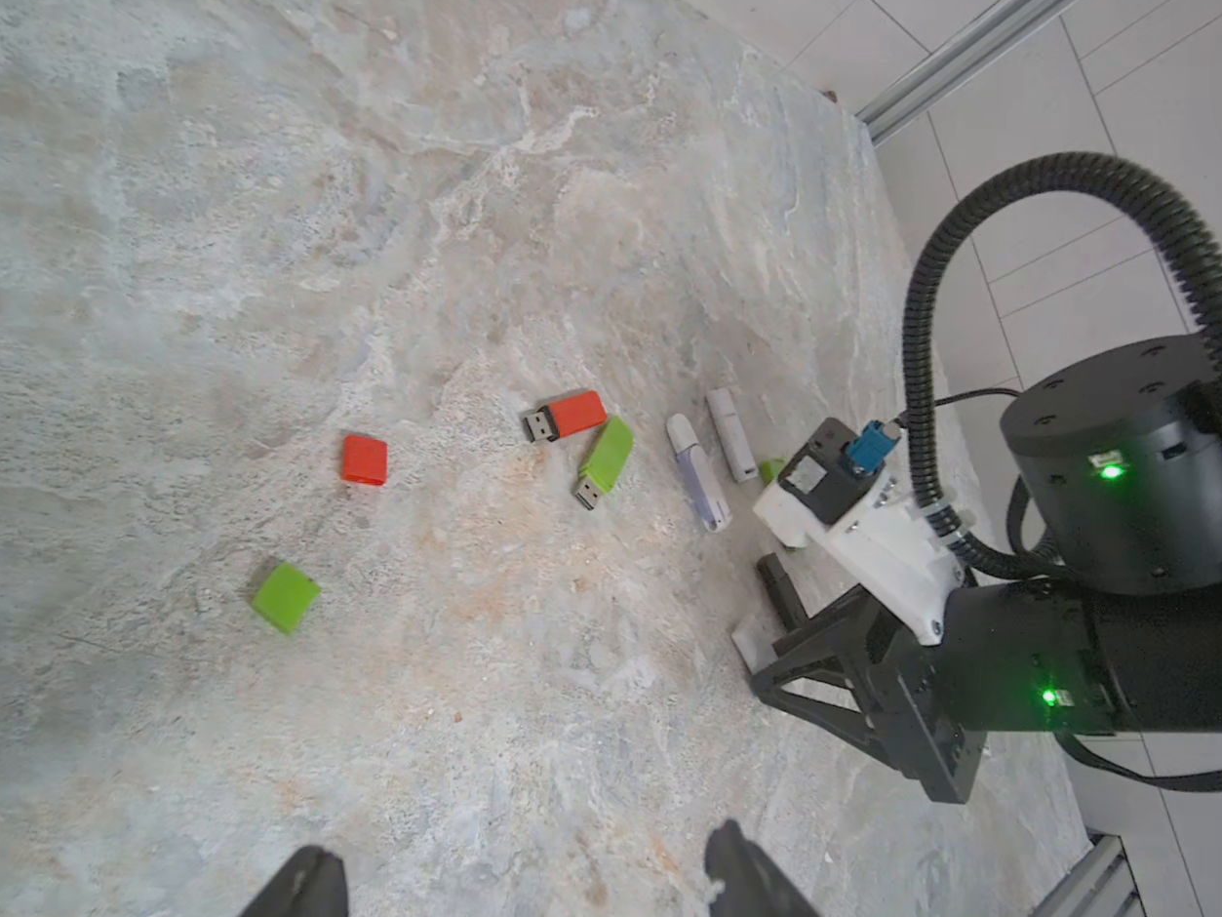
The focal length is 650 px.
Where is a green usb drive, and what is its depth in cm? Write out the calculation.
Position in the image: (608, 458)
Edges: (584, 505), (625, 423)
Size in pixels = √((625 − 584)² + (505 − 423)²) = 92 px
Actual size ≈ 4.9 cm
Distance = focal length × actual size / size in pixels = 650 × 4.9 / 92 = 34.6 cm
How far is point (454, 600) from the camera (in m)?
0.264
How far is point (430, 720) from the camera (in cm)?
24.5
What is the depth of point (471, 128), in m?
0.341
